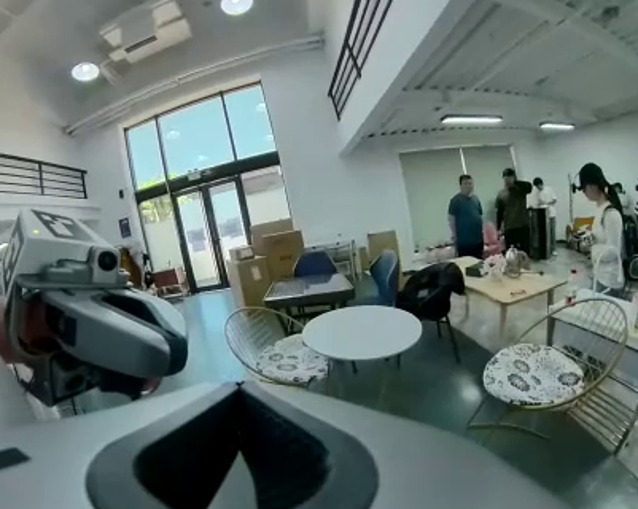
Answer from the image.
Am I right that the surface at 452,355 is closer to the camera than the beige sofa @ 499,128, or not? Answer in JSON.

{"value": null}

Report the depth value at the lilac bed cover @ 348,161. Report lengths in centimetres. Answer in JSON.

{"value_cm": null}

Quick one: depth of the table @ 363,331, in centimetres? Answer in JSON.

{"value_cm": 105}

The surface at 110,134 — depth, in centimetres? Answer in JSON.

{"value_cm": 410}

